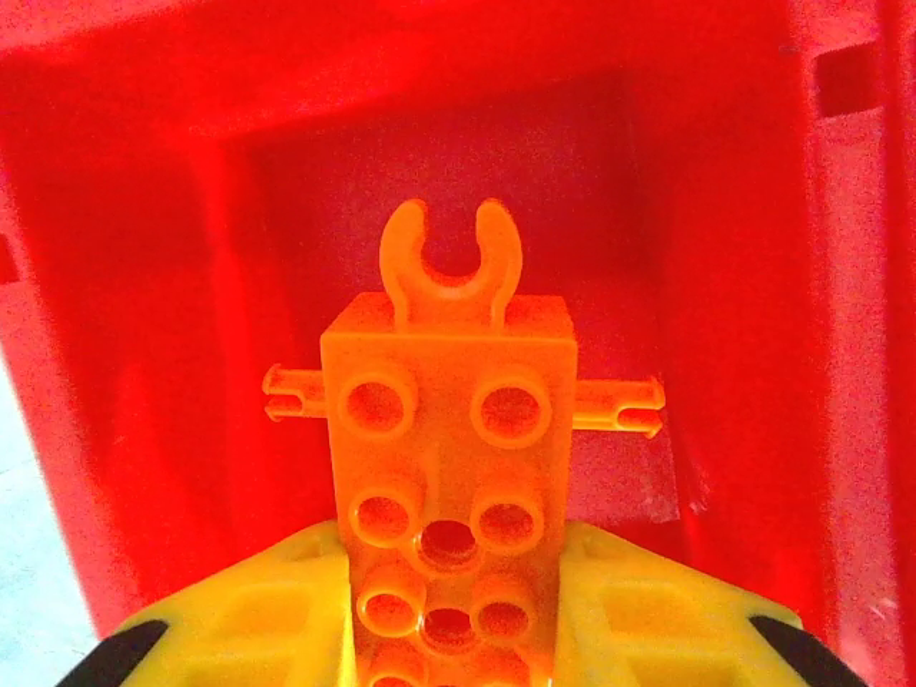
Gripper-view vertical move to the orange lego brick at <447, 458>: up
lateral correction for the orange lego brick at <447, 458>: left: 0.1 cm
